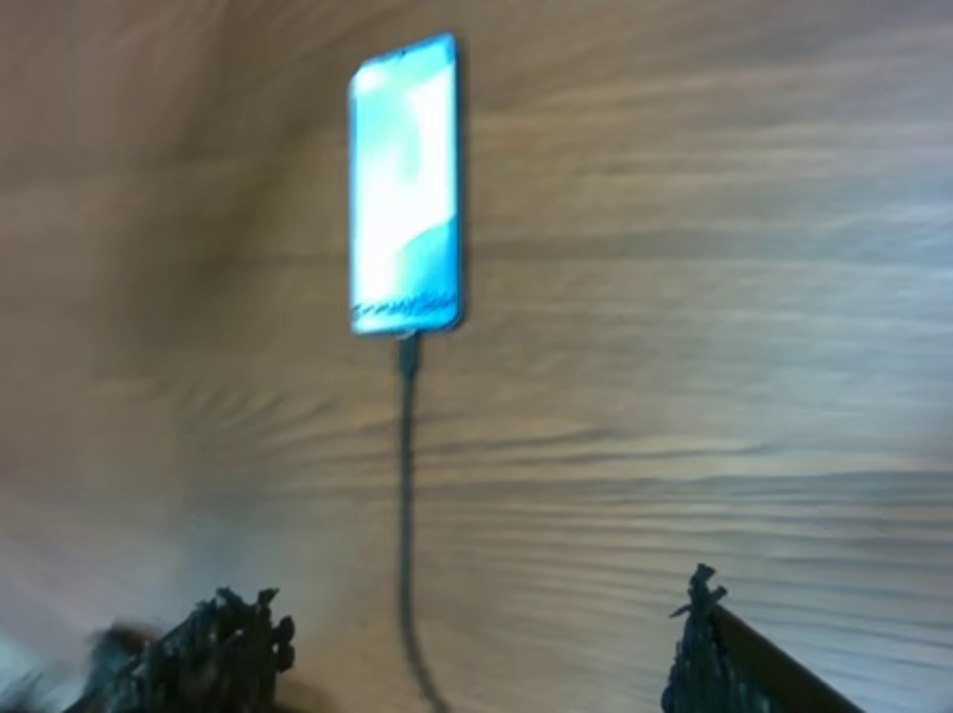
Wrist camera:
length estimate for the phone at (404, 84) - 15.8 cm.
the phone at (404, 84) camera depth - 38.2 cm.
